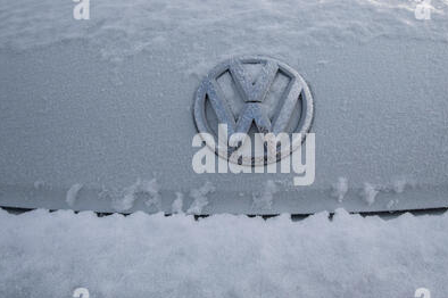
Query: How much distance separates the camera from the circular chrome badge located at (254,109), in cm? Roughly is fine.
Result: 32 centimeters
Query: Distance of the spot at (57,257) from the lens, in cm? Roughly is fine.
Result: 29 centimeters
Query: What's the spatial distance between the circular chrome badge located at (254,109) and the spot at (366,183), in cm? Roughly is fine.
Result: 12 centimeters
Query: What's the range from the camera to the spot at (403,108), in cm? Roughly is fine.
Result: 33 centimeters
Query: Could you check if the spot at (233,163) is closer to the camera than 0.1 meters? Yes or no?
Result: no
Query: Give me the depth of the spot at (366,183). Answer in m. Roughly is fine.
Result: 0.31 meters
